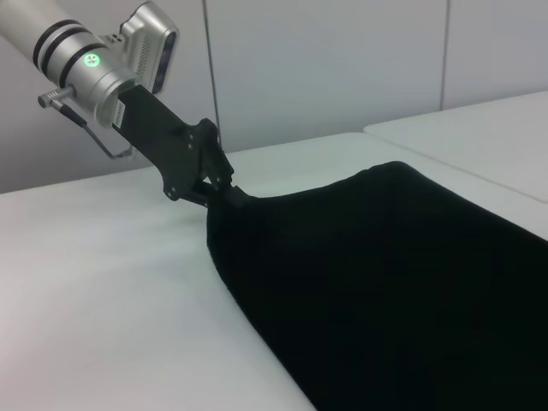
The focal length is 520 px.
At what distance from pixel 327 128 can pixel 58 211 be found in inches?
17.54

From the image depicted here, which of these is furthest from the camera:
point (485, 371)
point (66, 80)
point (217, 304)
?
point (66, 80)

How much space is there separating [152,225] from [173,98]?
0.936 ft

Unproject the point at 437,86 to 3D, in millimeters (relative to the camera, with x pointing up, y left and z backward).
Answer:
(207, -273, -903)

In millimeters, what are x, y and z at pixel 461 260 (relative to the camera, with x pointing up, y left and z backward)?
(-44, -147, -422)

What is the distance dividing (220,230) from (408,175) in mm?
244

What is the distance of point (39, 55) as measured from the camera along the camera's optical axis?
46.2cm

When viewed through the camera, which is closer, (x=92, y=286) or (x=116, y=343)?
(x=116, y=343)

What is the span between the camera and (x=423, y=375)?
0.304 metres

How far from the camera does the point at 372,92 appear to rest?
2.834 feet

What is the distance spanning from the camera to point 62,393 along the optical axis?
0.314 meters

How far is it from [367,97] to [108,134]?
41.6 centimetres

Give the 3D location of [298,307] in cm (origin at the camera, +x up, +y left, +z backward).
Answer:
(-7.3, -1.4, -37.3)

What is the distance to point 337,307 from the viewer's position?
371 mm

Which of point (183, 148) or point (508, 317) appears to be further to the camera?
point (183, 148)

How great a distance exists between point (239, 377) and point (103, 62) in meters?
0.308

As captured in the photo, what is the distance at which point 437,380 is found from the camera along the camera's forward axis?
0.984 feet

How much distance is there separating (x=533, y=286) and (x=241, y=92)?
527 millimetres

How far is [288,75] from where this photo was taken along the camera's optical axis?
2.638ft

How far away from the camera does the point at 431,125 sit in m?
0.823

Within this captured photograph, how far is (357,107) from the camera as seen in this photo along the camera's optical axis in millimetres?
864

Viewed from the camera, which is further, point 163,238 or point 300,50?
point 300,50

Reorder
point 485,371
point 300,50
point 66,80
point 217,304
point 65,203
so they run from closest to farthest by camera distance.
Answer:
point 485,371
point 217,304
point 66,80
point 65,203
point 300,50
